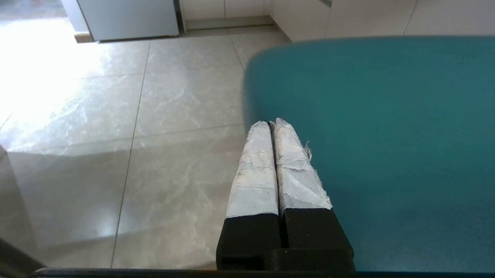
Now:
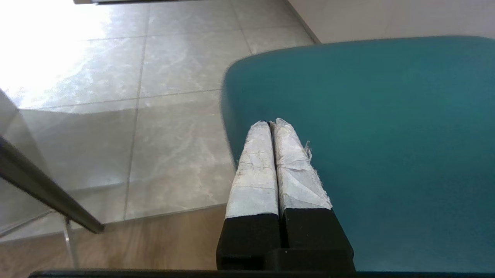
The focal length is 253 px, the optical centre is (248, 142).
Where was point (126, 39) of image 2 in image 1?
[125, 77]
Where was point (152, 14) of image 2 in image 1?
[152, 51]
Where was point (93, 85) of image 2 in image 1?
[87, 125]
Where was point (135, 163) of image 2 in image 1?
[126, 211]
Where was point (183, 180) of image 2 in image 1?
[178, 231]
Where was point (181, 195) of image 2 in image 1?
[174, 250]
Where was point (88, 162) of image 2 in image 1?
[74, 211]
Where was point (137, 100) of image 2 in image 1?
[132, 140]
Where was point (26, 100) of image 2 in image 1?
[16, 141]
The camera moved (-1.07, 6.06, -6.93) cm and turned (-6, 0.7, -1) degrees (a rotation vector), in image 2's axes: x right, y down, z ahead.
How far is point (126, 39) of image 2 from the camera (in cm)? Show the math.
Same point in image 1: (125, 77)
Lens distortion: small
Without the rotation = (125, 77) rotated by (6, -0.7, 1) degrees = (118, 45)
Disparity in x = 118 - 126 = -8 px, too small to triangulate
Estimated depth ≈ 148.2 cm
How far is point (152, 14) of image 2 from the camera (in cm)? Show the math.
Same point in image 1: (152, 51)
Lens distortion: small
Without the rotation = (152, 51) rotated by (6, -0.7, 1) degrees = (146, 17)
Disparity in x = 146 - 152 = -6 px, too small to triangulate
Estimated depth ≈ 170.9 cm
